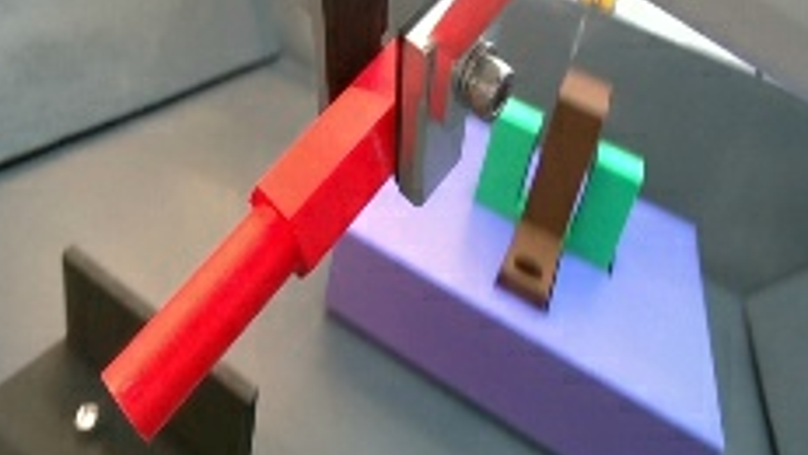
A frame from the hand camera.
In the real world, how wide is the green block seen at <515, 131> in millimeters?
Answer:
The green block seen at <515, 131>: about 26 millimeters.
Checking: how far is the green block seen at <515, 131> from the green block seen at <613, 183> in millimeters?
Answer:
I'd say 68 millimeters.
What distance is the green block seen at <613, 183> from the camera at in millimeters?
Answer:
Roughly 357 millimeters from the viewpoint.
